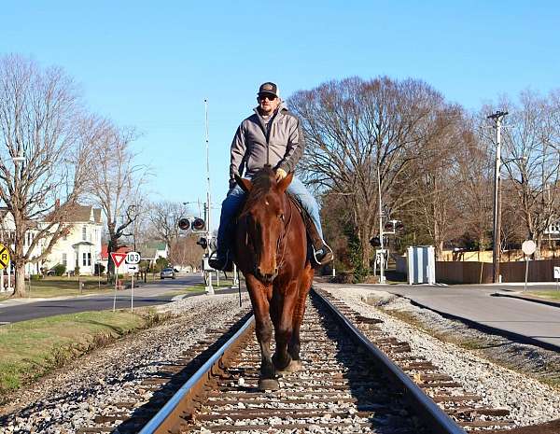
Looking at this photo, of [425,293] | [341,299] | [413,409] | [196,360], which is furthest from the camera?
[425,293]

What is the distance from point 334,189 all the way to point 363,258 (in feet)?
23.6

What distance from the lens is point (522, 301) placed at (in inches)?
1316

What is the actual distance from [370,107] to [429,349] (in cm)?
5483

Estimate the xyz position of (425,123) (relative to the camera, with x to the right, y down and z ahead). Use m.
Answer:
(12.30, -7.91, 65.81)

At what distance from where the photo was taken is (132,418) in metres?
6.30

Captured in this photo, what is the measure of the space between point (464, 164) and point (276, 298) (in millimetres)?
64780

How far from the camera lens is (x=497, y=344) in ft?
53.7

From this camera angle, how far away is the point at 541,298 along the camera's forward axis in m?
34.1

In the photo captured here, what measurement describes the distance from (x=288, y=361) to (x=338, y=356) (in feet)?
6.90

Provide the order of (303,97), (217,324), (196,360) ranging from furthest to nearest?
1. (303,97)
2. (217,324)
3. (196,360)

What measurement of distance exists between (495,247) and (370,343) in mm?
47680

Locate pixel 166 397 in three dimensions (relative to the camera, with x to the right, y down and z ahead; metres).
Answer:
(-1.08, 1.71, 7.37)

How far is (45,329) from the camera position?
19.2 m

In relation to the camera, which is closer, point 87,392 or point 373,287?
point 87,392

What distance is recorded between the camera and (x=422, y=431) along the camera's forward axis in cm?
569

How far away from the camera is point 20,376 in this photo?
12.8m

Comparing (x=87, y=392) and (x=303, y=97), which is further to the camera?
(x=303, y=97)

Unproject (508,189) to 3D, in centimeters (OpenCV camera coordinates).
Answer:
(2290, -281, 7794)

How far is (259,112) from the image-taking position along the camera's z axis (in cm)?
858

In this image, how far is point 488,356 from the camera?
49.1 ft

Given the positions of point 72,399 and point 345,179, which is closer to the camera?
point 72,399

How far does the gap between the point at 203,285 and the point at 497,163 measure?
26.5 meters
